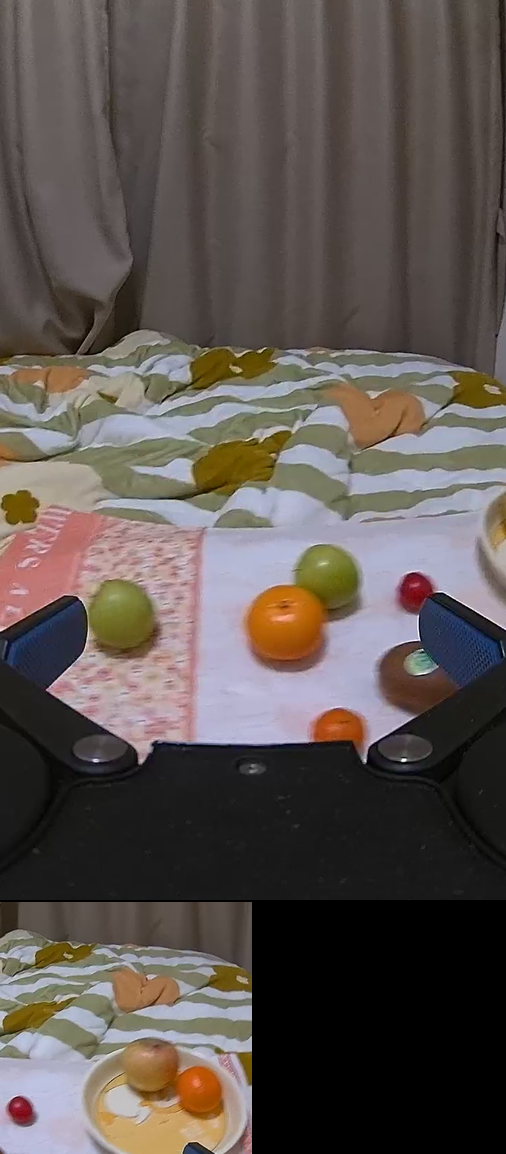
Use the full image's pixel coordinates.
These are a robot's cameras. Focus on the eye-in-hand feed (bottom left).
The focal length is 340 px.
gripper aperture needed for the yellow apple @ 149,1064? -> Maybe 70mm.
What's the depth of the orange @ 199,1088 in this frame? -> Roughly 380mm from the viewpoint.
